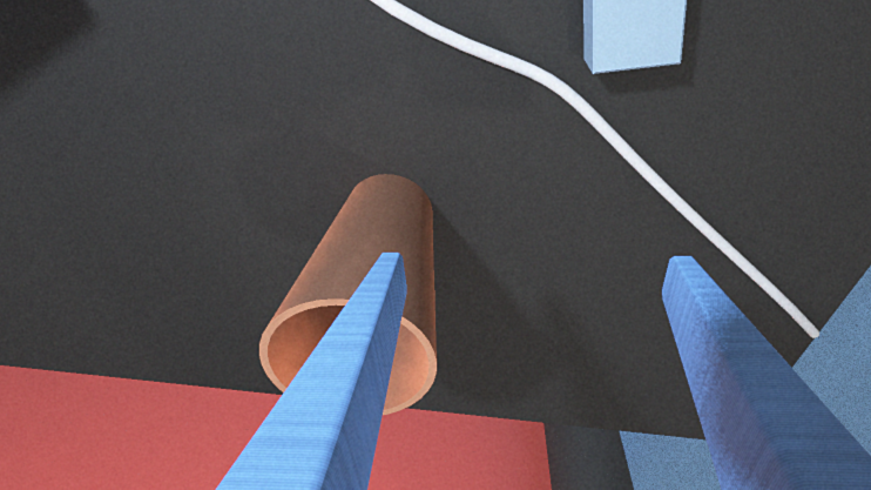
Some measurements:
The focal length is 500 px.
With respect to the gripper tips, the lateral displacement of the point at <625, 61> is 4.1 centimeters right.
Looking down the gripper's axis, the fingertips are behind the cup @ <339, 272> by 2.0 centimeters.
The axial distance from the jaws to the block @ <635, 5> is 9.3 centimeters.
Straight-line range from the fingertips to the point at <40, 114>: 26.1 centimeters.
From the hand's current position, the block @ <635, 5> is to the right.
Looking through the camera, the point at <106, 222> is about 28.6 centimeters away.
